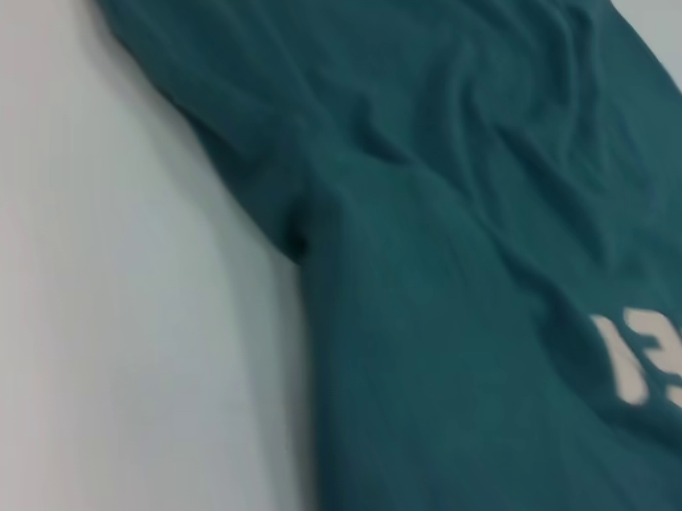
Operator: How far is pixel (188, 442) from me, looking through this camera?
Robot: 213mm
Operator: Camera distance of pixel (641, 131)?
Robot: 539mm
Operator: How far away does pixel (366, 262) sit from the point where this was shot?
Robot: 265mm
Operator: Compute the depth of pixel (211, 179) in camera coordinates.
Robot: 284mm
